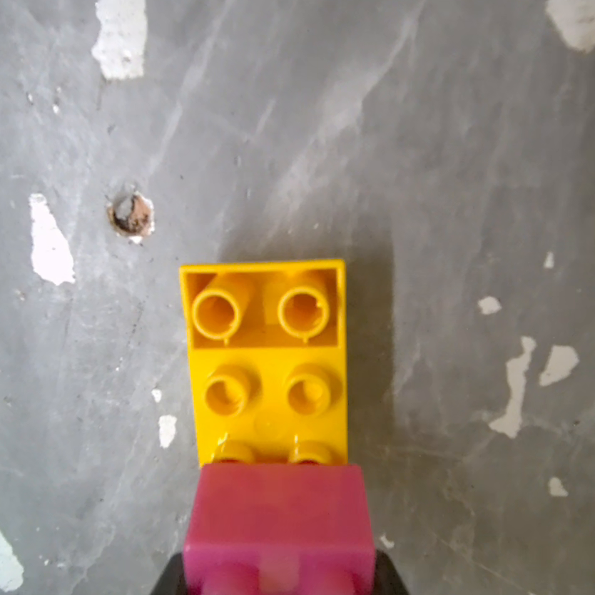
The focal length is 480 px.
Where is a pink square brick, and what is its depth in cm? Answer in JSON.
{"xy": [281, 539], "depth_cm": 8.0}
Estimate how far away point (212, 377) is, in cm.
9.4
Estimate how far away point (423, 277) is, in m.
0.108
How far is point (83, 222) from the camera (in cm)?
11.2
